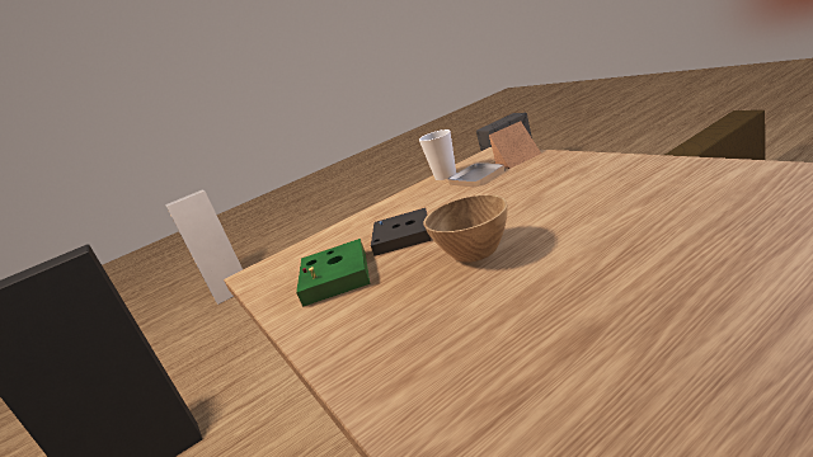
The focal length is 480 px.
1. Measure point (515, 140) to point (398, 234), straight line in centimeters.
43.9 cm.
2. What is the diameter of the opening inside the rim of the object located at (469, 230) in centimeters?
13.2 cm.
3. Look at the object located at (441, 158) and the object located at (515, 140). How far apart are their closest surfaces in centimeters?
9.4 cm.
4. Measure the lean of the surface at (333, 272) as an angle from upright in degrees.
89°.
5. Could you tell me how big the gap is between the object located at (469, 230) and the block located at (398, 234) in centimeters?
5.5 cm.
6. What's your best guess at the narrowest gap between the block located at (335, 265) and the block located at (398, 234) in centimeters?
1.6 cm.
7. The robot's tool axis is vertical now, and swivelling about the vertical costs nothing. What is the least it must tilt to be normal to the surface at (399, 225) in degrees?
1°.
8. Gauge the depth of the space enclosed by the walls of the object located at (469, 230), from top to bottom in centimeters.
6.9 cm.
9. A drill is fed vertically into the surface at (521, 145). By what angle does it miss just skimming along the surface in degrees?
33°.
